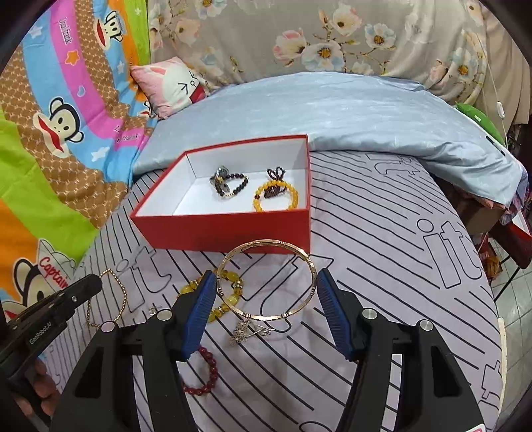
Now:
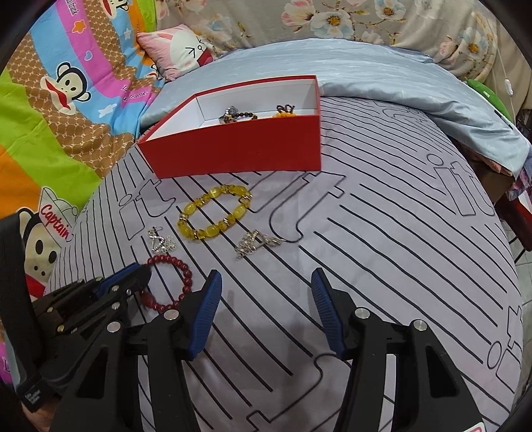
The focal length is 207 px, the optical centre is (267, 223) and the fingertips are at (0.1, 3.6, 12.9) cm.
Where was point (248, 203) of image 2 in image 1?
[240, 290]
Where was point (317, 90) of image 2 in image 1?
[307, 150]
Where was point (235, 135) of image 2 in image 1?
[226, 223]
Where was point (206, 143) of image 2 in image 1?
[197, 227]
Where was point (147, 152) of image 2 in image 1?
[140, 226]
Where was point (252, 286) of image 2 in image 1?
[246, 369]
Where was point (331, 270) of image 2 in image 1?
[316, 357]
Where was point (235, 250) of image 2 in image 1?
[231, 337]
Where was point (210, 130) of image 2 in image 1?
[201, 217]
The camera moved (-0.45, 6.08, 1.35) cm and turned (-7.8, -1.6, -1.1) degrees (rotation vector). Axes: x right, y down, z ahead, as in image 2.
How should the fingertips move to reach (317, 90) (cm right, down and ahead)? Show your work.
In image 1: (307, 150)
Lens distortion: too large to triangulate
Estimated depth ≈ 21.4 cm
Right of the camera ≈ 6.2 cm
Down from the camera ≈ -16.6 cm
Offset = (right, down, depth) - fingertips = (6.2, -16.6, 21.4) - (0.1, 3.6, 12.9) = (6.1, -20.2, 8.5) cm
Would closing now pinch that exact spot? no
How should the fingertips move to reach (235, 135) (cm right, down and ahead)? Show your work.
In image 1: (226, 223)
Lens distortion: too large to triangulate
Estimated depth ≈ 19.1 cm
Right of the camera ≈ -3.1 cm
Down from the camera ≈ -8.8 cm
Offset = (right, down, depth) - fingertips = (-3.1, -8.8, 19.1) - (0.1, 3.6, 12.9) = (-3.2, -12.4, 6.2) cm
Would closing now pinch that exact spot? no
